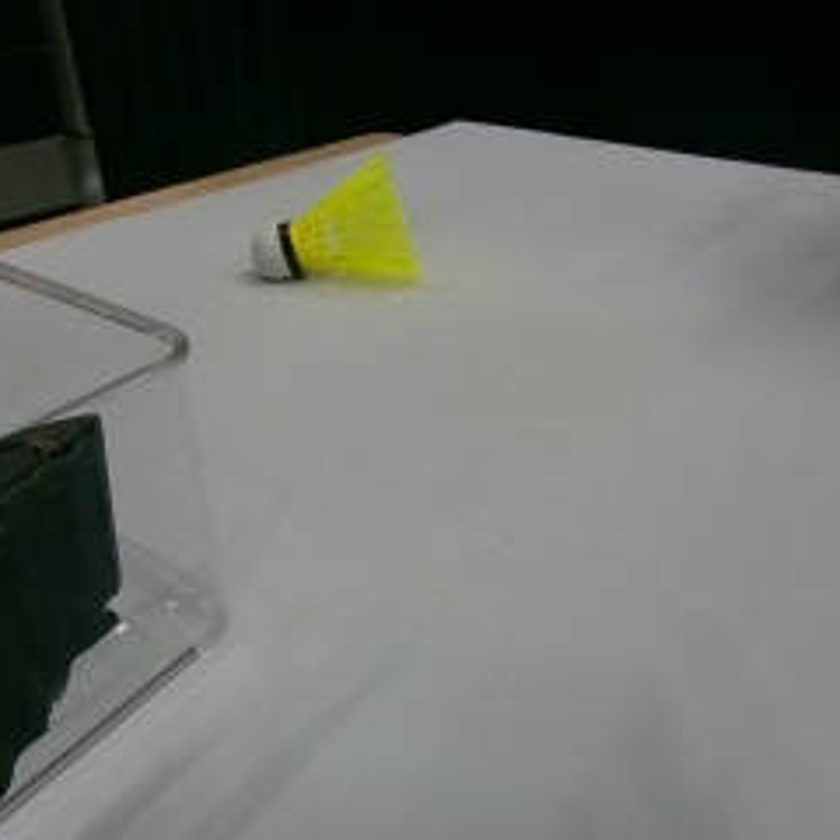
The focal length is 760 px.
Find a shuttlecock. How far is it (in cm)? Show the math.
Location: (344, 229)
Edge pixels: (253, 264), (403, 214)
Span in the image = √((403 - 253)² + (264 - 214)²) = 158 px
Physical span ≈ 7.9 cm
Depth = focal length · physical span / span in the image = 760 · 7.9 / 158 = 38.0 cm
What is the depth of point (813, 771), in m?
0.162
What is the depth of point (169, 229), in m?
0.458
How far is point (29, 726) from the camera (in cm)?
7.1
